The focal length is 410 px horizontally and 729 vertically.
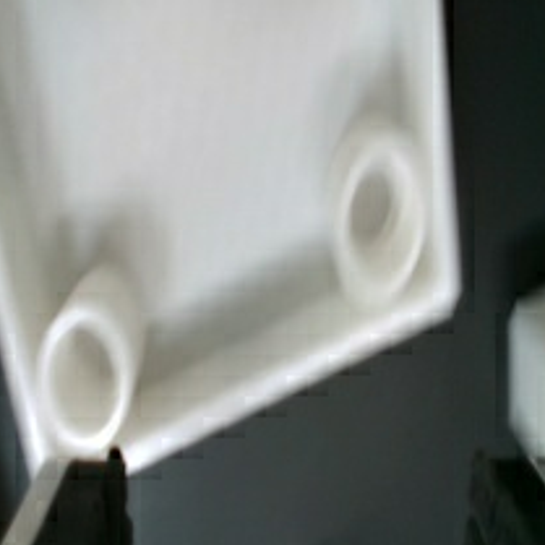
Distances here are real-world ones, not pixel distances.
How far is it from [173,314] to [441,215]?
0.112m

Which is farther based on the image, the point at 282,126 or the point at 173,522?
the point at 173,522

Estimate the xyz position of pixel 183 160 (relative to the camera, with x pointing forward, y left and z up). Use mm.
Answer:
(167, 36, 26)

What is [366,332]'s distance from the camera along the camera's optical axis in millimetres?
158

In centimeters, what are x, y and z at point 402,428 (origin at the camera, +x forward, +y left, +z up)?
(19.8, -6.2, -4.2)

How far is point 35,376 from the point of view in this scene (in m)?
0.152

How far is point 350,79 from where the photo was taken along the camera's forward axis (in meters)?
0.166

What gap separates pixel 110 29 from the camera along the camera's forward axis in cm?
15.7

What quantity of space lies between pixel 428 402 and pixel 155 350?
0.128 meters

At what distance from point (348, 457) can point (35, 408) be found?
0.437ft

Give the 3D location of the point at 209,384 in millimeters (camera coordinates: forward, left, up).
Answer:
(167, 25, -26)

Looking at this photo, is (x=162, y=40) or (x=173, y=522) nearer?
(x=162, y=40)

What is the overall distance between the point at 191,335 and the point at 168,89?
0.193 ft

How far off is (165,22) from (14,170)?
0.067 metres

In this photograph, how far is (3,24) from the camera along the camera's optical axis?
0.502 feet

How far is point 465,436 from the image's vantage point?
202mm

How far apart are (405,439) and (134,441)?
124 millimetres

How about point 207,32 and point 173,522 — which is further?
point 173,522

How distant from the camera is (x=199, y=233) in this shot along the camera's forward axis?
173 millimetres

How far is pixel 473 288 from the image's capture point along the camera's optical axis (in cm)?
18.8

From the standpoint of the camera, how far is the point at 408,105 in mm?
168
